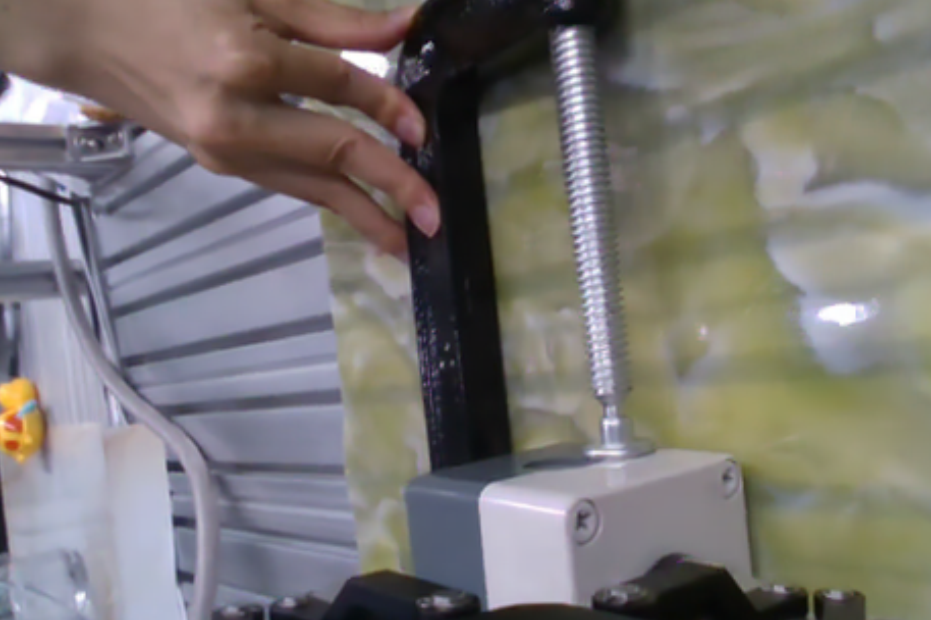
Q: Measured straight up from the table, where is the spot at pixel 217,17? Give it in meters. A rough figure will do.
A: 0.09 meters
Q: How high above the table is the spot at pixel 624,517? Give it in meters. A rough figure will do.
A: 0.06 meters
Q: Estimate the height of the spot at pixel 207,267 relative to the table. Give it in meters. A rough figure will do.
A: 0.00 meters
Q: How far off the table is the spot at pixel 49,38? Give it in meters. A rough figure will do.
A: 0.13 meters
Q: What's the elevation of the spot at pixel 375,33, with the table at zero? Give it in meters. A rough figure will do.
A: 0.03 meters
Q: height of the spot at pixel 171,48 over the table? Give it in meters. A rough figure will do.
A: 0.10 meters
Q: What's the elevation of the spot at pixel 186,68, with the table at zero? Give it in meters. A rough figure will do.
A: 0.10 meters
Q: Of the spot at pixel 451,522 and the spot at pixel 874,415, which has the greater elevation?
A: The spot at pixel 451,522
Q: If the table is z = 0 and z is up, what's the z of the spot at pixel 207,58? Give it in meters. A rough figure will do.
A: 0.09 meters
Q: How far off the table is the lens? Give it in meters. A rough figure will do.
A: 0.23 meters
